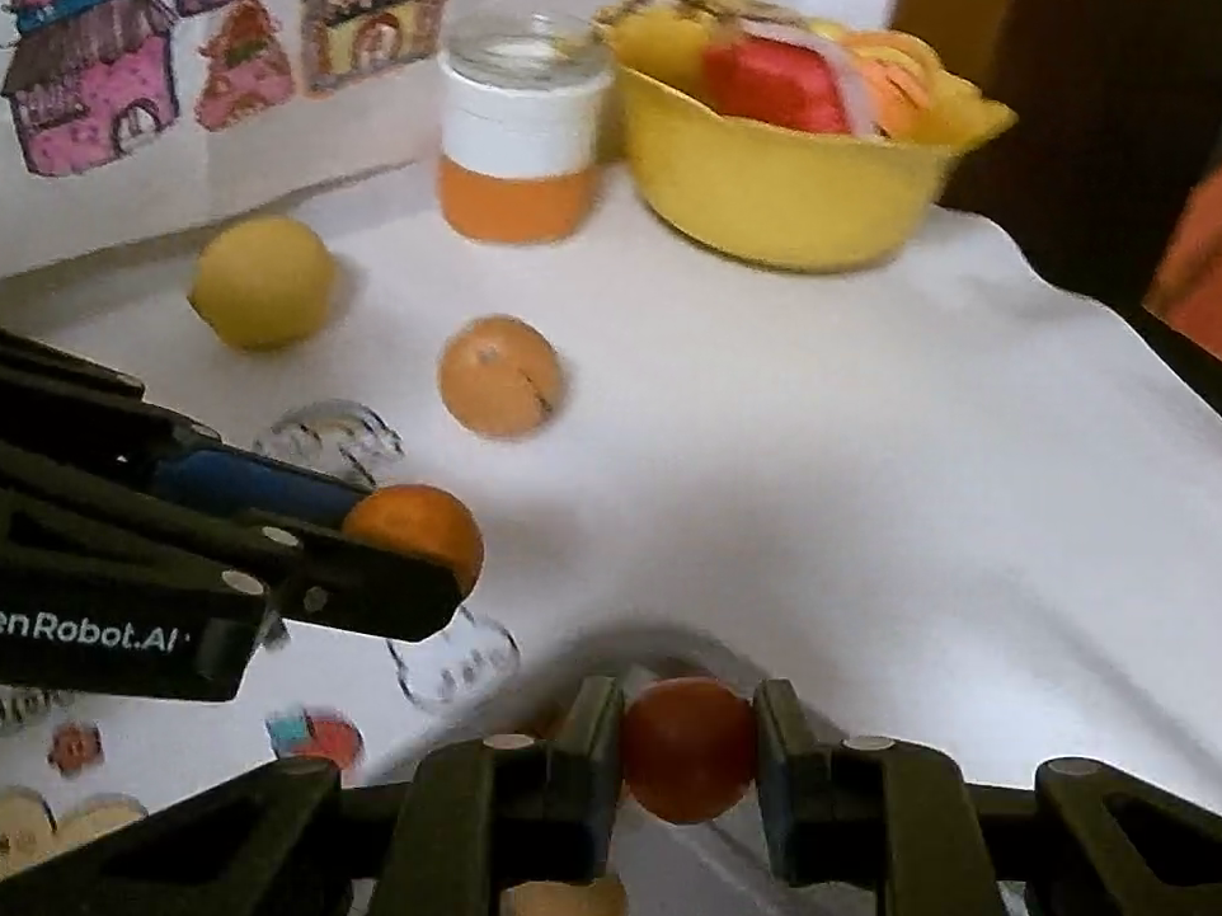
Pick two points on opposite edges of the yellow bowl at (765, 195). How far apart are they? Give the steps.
True size ≈ 16.5 cm
Edge pixels: (622, 116), (943, 190)
Size in pixels = √((943 − 622)² + (190 − 116)²) = 329 px
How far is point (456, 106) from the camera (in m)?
0.417
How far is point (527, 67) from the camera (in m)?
0.414
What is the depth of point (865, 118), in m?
0.419
